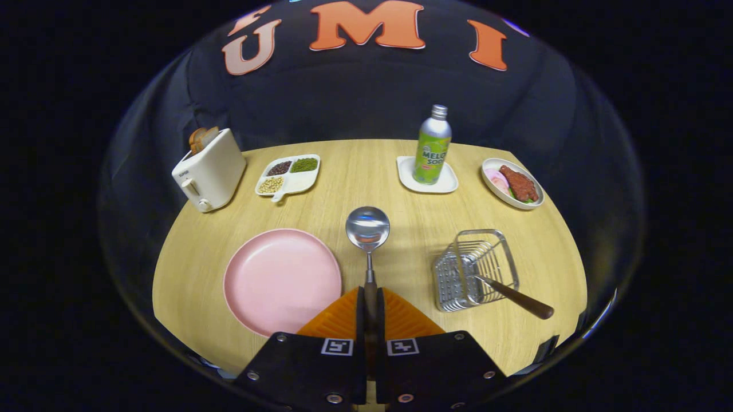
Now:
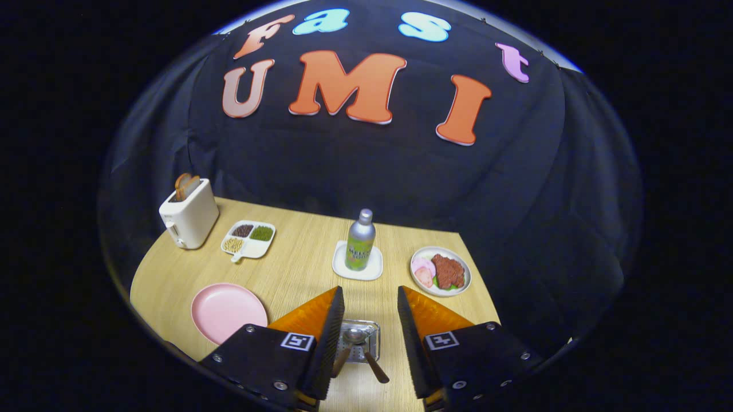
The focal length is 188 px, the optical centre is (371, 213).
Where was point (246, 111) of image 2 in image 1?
[258, 63]
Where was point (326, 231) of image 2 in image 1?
[379, 151]
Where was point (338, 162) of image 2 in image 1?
[376, 86]
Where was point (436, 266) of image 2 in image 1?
[506, 177]
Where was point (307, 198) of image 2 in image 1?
[346, 131]
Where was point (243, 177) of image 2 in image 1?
[266, 126]
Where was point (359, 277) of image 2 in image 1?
[435, 190]
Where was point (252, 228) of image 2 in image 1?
[290, 163]
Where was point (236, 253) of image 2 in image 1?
[276, 192]
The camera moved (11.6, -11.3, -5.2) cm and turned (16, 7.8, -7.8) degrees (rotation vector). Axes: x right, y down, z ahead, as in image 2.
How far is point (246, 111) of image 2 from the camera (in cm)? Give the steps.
Match in image 1: (258, 63)
Lens distortion: too large to triangulate
Depth ≈ 51.3 cm
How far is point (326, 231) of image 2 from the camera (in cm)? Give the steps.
Match in image 1: (379, 151)
Lens distortion: too large to triangulate
Depth ≈ 60.7 cm
